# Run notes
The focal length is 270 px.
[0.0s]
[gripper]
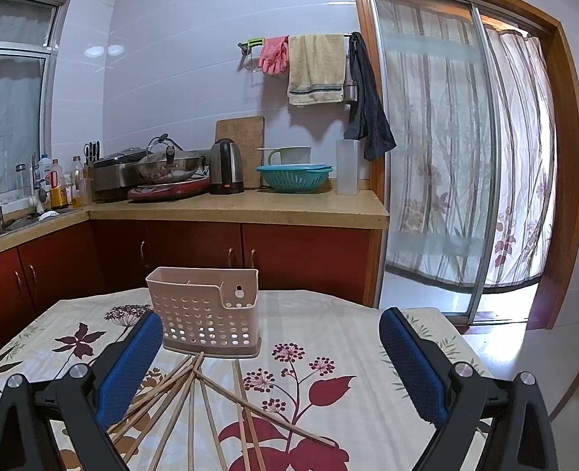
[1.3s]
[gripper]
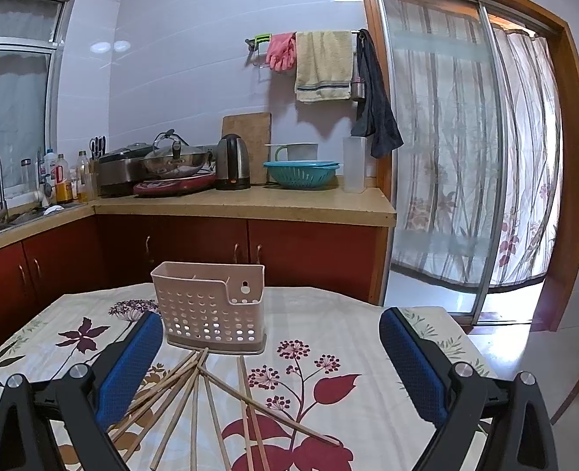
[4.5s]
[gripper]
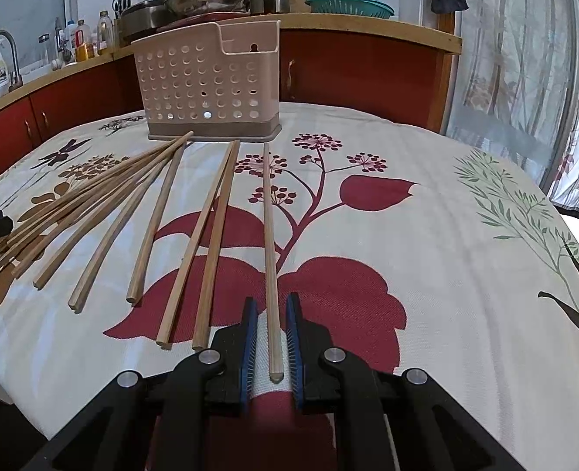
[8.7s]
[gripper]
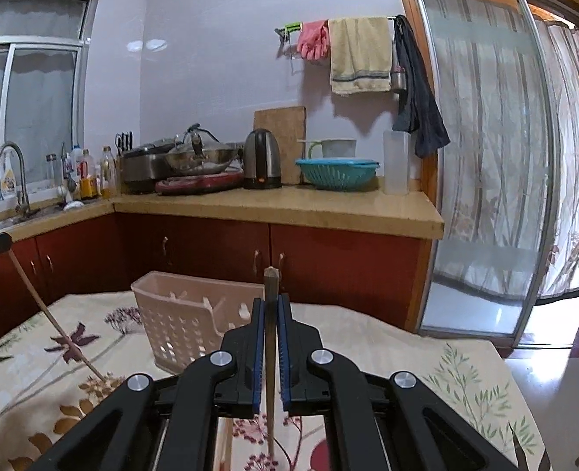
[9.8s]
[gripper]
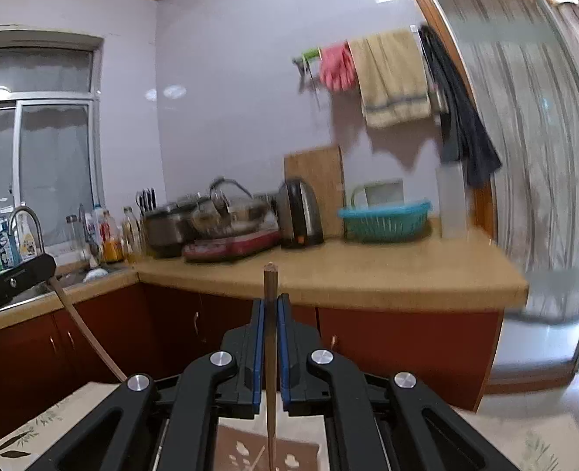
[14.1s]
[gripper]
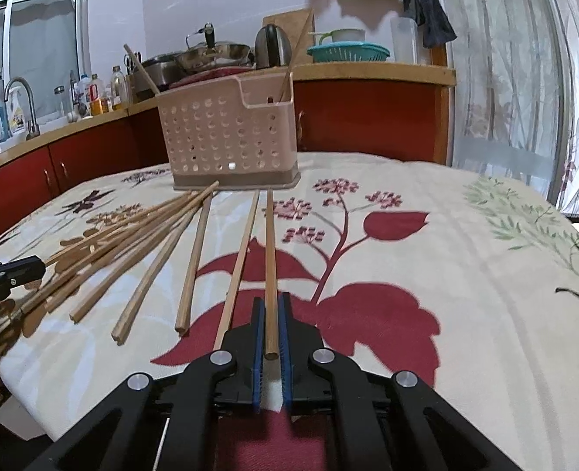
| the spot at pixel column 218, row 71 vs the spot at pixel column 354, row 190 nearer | The spot at pixel column 354, row 190 |
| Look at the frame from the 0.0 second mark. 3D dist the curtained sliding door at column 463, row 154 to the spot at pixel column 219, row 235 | 1.32 m |
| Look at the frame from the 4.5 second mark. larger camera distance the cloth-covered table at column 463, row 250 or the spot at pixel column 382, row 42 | The spot at pixel column 382, row 42 |
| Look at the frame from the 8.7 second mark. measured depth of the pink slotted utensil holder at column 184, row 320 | 0.31 m |
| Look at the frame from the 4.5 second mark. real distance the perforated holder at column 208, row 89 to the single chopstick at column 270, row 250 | 0.22 m |
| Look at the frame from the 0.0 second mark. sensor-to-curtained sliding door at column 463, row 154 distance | 1.20 m |
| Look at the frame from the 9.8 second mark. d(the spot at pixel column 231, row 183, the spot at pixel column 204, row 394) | 1.32 m |
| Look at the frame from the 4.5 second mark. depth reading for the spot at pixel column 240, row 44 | 0.27 m |
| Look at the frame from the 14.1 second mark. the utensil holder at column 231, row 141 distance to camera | 0.31 m |
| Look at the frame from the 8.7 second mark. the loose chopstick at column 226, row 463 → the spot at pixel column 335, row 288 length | 0.48 m |
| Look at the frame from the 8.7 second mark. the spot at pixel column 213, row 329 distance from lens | 0.30 m |
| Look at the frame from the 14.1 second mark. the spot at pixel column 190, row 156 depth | 0.34 m |
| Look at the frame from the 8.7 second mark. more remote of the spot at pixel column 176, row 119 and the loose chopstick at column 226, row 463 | The spot at pixel column 176, row 119 |
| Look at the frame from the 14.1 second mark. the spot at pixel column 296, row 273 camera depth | 0.18 m |
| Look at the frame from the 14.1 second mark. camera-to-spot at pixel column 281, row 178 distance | 0.33 m |
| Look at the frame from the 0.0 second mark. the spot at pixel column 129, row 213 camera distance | 0.84 m |
